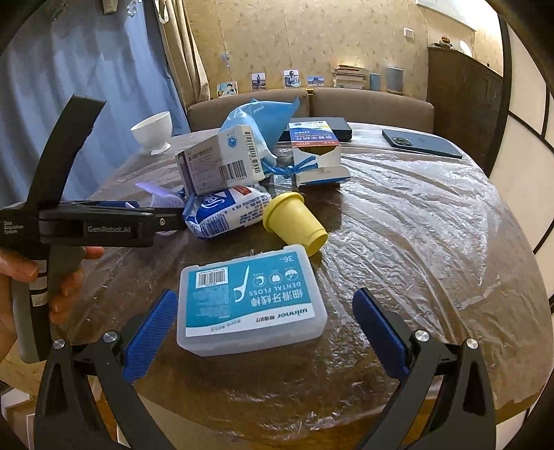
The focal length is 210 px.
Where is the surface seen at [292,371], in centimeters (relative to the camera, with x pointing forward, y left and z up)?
(9.7, -1.4, -7.3)

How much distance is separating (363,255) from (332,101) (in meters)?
1.43

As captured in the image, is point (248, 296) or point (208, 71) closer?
point (248, 296)

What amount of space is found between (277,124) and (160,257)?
201mm

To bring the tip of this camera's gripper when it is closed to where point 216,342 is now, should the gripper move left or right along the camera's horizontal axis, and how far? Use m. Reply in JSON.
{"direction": "left", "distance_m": 0.026}

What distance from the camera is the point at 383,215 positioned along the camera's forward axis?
163 millimetres

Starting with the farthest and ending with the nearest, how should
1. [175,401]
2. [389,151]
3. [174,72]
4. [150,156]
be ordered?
1. [174,72]
2. [150,156]
3. [389,151]
4. [175,401]

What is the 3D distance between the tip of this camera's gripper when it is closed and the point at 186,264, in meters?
0.07

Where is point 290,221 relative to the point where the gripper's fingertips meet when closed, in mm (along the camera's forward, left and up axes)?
(14, -14, 45)

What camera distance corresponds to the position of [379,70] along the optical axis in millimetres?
1108

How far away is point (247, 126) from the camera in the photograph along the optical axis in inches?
6.29

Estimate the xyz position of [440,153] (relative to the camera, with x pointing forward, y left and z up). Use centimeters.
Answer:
(22.7, -26.2, 12.3)

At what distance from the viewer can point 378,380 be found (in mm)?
82

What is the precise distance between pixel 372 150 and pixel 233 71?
165.2 cm

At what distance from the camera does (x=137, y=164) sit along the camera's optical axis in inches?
13.44

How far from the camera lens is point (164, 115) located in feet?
1.03

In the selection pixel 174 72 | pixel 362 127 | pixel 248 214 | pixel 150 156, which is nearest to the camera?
pixel 248 214

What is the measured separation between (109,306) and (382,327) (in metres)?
0.20

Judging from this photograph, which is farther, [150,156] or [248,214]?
[150,156]

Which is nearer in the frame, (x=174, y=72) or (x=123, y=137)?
(x=123, y=137)

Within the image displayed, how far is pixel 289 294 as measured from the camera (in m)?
0.10

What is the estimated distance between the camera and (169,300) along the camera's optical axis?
0.331 feet

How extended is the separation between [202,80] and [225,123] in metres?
1.56

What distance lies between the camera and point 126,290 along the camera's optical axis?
5.84 inches

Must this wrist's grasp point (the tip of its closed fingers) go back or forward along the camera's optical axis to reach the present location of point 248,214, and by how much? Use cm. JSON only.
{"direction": "forward", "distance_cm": 3.1}

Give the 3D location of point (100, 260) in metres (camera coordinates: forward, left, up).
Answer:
(0.179, 0.179, -0.028)

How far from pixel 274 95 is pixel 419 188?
1.40 m
